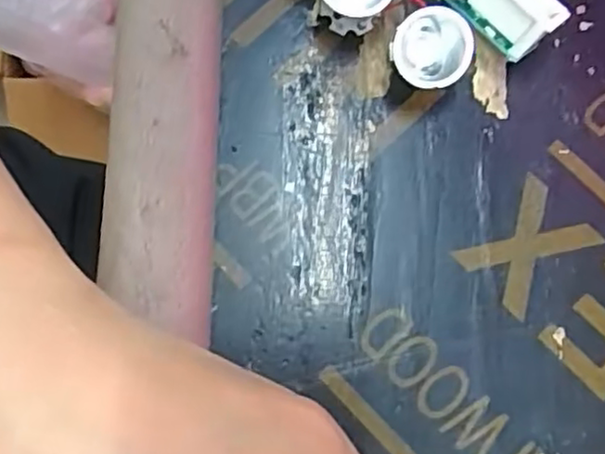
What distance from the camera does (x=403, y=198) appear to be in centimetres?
20.4

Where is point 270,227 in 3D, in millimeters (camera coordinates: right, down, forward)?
(-10, 0, 202)

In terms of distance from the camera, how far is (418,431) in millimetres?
192

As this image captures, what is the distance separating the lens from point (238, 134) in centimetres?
20.7

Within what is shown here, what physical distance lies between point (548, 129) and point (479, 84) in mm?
26

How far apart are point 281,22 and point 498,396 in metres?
0.133

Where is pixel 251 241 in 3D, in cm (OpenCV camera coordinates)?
(-1.6, 0.4, 20.1)

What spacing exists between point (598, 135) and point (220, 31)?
0.408ft

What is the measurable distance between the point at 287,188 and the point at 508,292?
7.2cm

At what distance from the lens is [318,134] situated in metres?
0.209

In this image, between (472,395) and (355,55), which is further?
(355,55)

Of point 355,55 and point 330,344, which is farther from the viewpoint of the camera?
point 355,55

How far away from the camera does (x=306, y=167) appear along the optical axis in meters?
0.206

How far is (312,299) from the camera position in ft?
0.650

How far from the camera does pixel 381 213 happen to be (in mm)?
204

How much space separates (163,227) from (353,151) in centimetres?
6.3

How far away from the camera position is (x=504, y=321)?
0.652ft

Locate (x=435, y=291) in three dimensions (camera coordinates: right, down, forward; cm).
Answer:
(3.9, 1.9, 19.9)

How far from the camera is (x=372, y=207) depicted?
204 mm

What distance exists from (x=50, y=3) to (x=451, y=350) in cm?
50.8
